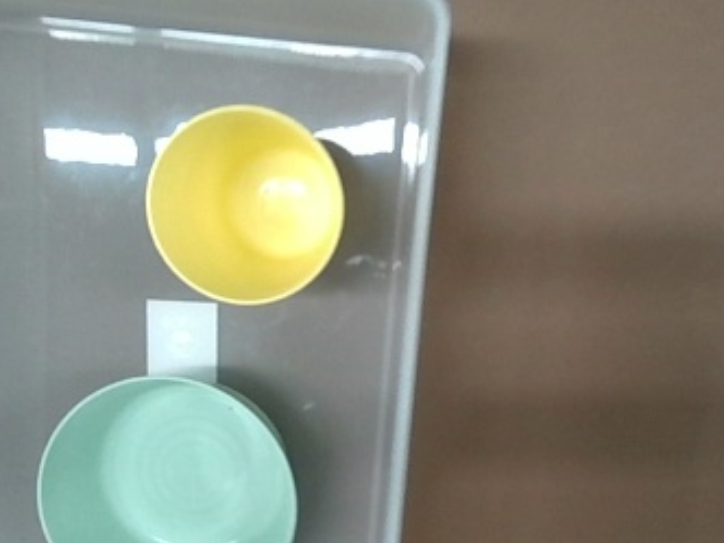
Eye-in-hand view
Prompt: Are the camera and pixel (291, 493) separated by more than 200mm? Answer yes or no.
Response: Yes

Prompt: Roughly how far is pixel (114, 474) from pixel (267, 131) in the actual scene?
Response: It's about 195mm.

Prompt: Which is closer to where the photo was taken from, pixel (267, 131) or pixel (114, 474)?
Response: Pixel (267, 131) is closer.

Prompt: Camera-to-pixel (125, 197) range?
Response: That's 434mm.

